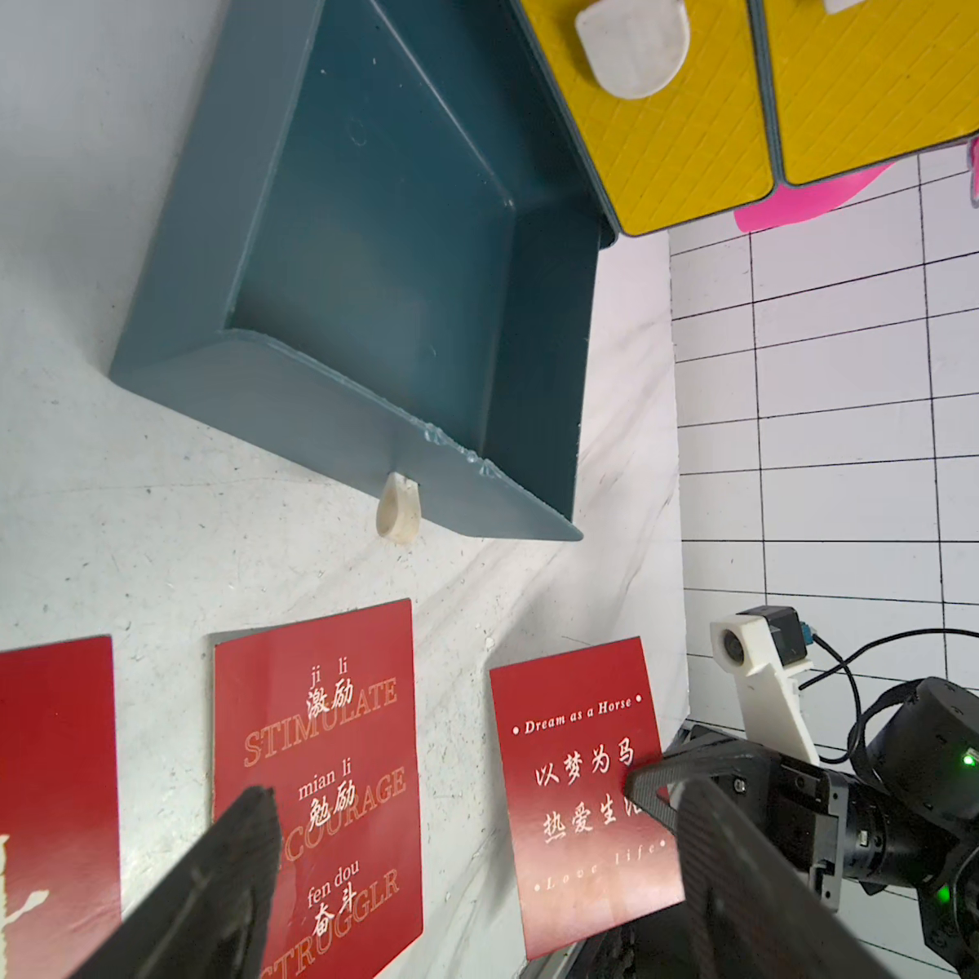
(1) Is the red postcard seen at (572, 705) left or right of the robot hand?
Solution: Right
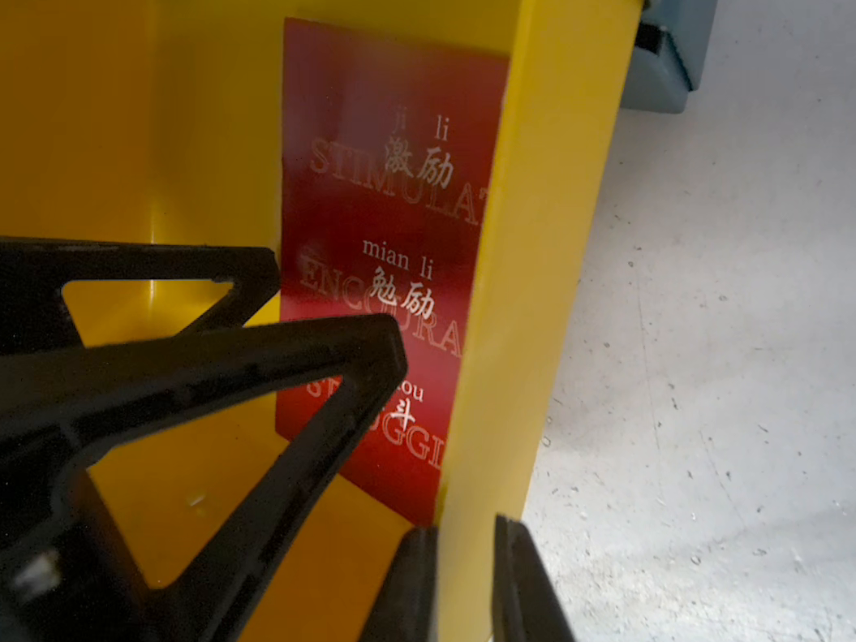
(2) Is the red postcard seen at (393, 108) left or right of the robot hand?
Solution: Left
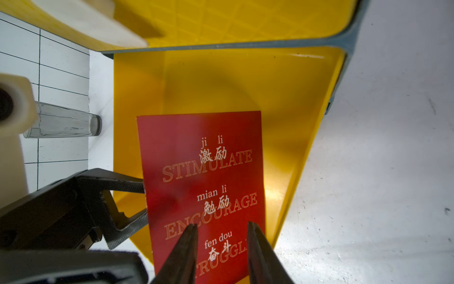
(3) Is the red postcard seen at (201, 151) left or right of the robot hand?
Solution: Left
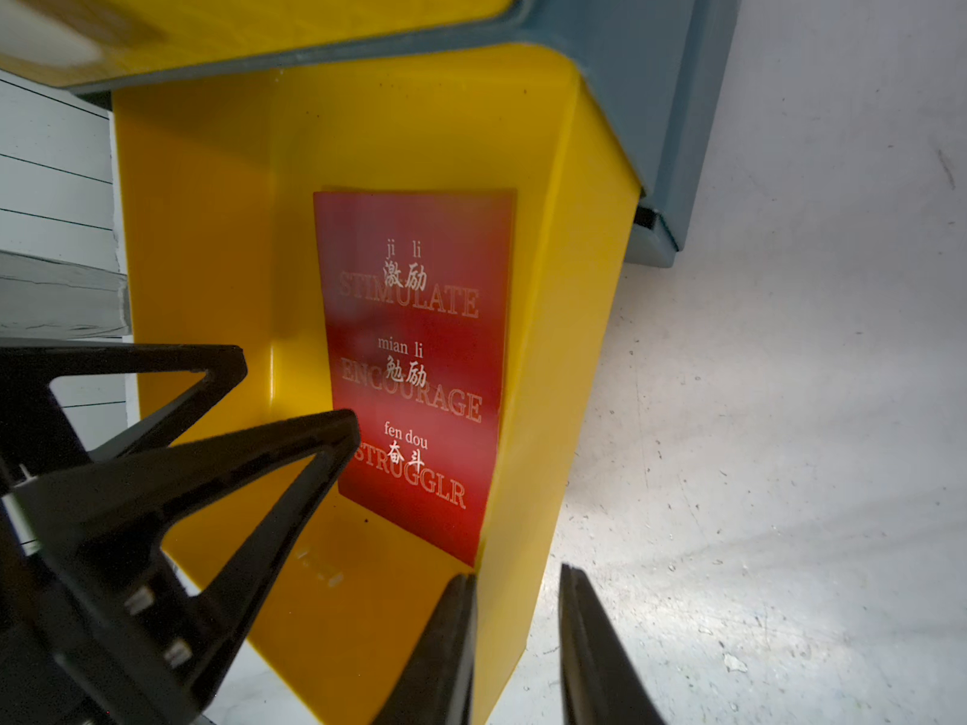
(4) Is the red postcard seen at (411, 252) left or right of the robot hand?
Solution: Left
